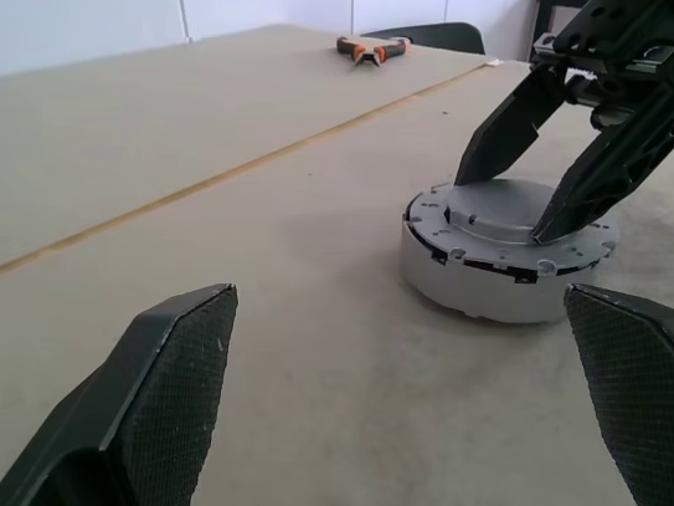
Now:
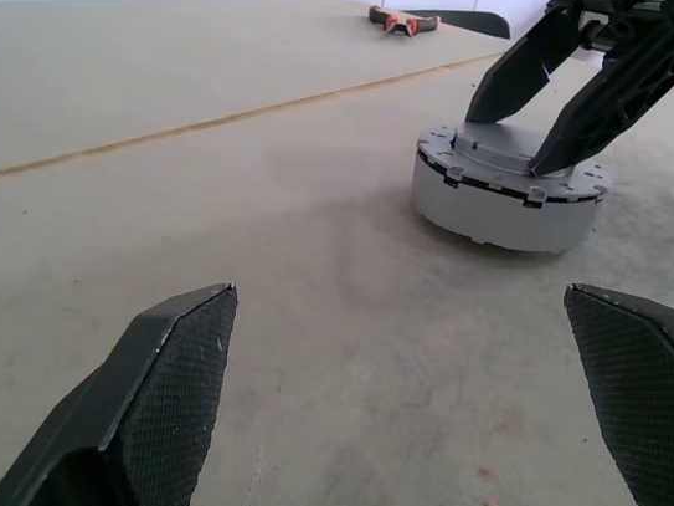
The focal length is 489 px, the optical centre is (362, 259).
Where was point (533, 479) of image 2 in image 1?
out of view
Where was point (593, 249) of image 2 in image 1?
hidden
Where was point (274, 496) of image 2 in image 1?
out of view
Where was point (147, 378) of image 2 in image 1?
on the gripper
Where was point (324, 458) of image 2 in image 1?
out of view
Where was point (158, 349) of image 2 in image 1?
on the gripper
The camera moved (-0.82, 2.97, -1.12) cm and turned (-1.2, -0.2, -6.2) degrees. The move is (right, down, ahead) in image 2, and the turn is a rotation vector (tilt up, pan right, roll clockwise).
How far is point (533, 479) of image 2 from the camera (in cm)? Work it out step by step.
In image 1: out of view, so can't triangulate
Depth by eye ≈ 14.0 cm
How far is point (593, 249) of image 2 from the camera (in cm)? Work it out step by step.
In image 1: hidden, so can't triangulate
Depth by eye ≈ 25.2 cm
